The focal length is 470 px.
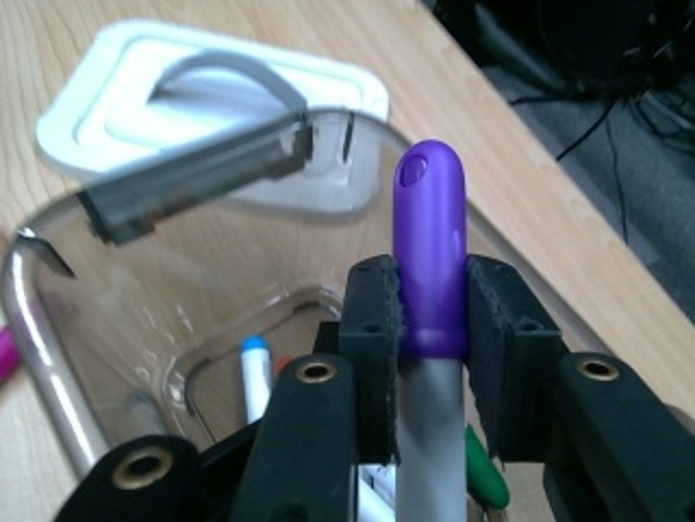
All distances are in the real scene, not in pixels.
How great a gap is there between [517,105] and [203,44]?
1369 millimetres

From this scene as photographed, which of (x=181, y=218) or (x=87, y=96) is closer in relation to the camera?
(x=181, y=218)

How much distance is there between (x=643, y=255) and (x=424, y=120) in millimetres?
1160

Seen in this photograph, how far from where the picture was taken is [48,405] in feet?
0.468

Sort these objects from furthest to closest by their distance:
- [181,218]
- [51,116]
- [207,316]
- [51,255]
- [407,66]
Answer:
[407,66] → [51,116] → [207,316] → [181,218] → [51,255]

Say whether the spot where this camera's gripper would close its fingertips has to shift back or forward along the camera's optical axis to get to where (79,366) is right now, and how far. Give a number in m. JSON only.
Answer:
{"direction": "forward", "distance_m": 0.041}

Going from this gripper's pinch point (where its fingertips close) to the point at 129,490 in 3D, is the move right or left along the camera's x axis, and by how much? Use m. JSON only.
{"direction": "left", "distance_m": 0.043}

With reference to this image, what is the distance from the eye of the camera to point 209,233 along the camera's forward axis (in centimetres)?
23.1

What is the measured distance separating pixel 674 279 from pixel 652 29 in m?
0.827

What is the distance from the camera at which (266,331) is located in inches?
11.62

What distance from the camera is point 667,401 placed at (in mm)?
307

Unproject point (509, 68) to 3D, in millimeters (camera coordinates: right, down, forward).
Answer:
(570, -677, 1611)

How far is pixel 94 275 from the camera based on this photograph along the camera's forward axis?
0.639 feet

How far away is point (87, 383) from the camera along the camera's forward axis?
0.150 metres

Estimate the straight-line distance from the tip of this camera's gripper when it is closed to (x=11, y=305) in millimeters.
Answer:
130

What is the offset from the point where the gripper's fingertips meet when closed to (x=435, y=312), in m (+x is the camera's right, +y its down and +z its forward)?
(-0.001, 0.004, -0.015)

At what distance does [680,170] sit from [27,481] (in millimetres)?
1827

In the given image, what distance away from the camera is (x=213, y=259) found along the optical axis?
0.250 m

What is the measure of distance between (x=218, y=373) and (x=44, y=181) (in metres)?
0.181

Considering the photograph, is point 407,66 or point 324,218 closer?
point 324,218

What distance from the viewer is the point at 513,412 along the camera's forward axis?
73mm

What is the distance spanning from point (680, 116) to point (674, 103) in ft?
0.254

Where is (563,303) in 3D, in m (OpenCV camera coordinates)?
(0.088, 0.017, 0.185)

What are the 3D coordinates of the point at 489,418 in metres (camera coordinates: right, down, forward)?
(0.025, 0.027, 0.079)

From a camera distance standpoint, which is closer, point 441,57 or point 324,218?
point 324,218

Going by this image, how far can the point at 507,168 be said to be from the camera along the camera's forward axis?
40.2cm

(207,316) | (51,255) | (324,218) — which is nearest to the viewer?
(51,255)
